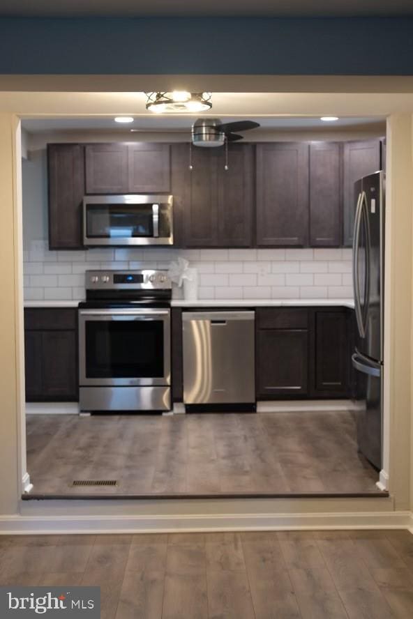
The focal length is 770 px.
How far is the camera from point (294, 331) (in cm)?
631

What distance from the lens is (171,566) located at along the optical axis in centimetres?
355

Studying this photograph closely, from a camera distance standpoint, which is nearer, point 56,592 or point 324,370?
point 56,592

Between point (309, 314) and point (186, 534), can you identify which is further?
point (309, 314)

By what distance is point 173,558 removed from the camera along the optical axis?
12.0 feet

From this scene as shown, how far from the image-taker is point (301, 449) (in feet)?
16.6

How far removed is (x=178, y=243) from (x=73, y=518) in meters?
3.04

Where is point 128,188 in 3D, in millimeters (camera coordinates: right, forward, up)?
(-655, 6445, 1011)

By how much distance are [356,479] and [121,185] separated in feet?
10.8

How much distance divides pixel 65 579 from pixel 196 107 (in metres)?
2.22

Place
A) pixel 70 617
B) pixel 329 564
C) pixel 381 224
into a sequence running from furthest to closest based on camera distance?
pixel 381 224 → pixel 329 564 → pixel 70 617

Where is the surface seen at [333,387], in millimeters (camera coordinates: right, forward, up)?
(1046, 6344, -639)

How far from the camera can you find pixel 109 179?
6449mm

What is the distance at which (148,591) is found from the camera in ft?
10.8

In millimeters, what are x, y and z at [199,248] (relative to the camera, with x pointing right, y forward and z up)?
(-57, 6605, 522)

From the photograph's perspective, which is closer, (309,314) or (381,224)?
(381,224)

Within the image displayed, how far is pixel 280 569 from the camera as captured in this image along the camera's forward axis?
11.5ft

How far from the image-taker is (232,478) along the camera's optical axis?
14.3 ft

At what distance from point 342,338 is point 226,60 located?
3416 mm

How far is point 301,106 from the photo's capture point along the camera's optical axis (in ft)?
12.4

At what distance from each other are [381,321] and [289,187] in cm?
253

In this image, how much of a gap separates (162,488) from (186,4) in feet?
8.02

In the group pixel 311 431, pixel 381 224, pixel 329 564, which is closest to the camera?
pixel 329 564
